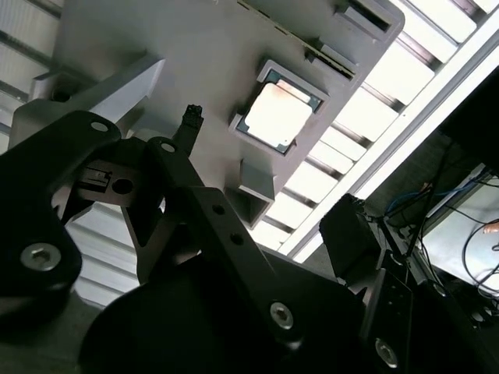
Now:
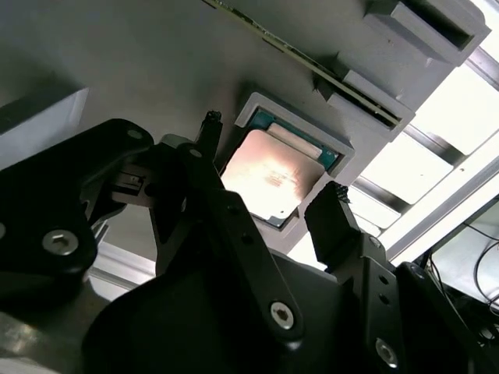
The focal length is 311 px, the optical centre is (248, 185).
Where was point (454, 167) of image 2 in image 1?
[399, 114]
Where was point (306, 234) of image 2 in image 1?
[302, 164]
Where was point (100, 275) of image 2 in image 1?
hidden
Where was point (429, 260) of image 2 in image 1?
[420, 242]
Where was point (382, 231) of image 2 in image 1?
[354, 163]
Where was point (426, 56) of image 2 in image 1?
[372, 38]
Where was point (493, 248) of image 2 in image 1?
[479, 232]
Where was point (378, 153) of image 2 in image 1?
[347, 102]
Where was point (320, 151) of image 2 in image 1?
[309, 98]
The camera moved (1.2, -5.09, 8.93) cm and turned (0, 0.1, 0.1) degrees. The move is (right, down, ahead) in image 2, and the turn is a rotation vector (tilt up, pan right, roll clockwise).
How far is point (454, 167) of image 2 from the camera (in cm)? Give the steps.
Same point in image 1: (399, 114)
Lens distortion: small
Without the rotation = (399, 114) rotated by (0, -0.1, -0.1) degrees = (398, 114)
Disparity in x = 398 - 454 = -56 px
Pixels from centre = 398 - 248 = 150 px
Depth = (focal length * move right - pixels from centre * move ahead) / disparity = (311 * 1.2 - 150 * 8.93) / (-56) = (373.2 - 1339.5) / (-56) = -966.3 / (-56) = 17.3 cm
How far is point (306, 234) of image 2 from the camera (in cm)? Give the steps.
Same point in image 1: (302, 164)
Lens distortion: small
Without the rotation = (302, 164) rotated by (0, -0.1, -0.1) degrees = (301, 164)
Disparity in y = 164 - 234 = -70 px
Pixels from centre = 164 - 185 = -21 px
Depth = (focal length * move down - pixels from centre * move ahead) / disparity = (311 * (-5.09) - (-21) * 8.93) / (-70) = (-1582.99 - (-187.53)) / (-70) = -1395.46 / (-70) = 19.9 cm
